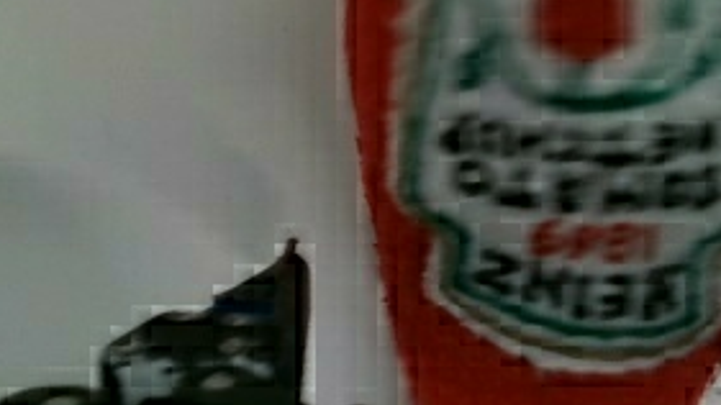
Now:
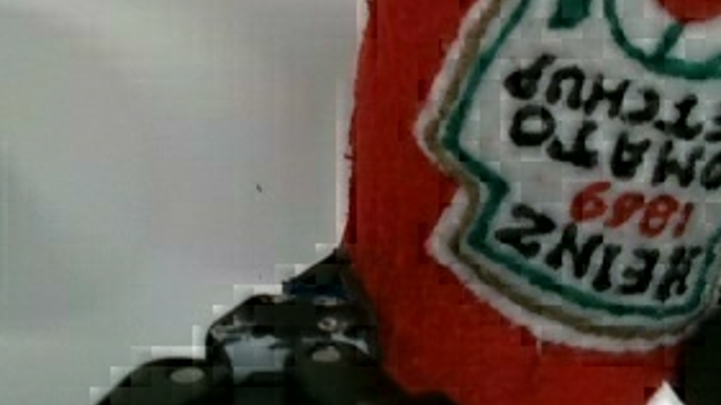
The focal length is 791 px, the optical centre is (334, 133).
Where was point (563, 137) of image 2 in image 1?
moved
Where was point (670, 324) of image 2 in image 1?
moved
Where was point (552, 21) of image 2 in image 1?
moved
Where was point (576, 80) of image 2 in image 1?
moved
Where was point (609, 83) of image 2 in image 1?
moved
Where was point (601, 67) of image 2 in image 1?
moved
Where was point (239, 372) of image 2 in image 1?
on the gripper
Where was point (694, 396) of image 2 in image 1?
on the gripper
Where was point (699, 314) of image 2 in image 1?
on the gripper
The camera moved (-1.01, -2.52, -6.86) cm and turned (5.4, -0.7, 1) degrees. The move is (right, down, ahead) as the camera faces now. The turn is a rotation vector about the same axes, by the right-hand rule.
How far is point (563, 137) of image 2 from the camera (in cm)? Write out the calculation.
Match in image 1: it moved, so can't triangulate
Depth by eye ~ 11.8 cm
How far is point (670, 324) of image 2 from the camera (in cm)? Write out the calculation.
Match in image 1: it moved, so can't triangulate
Depth by eye ~ 13.6 cm
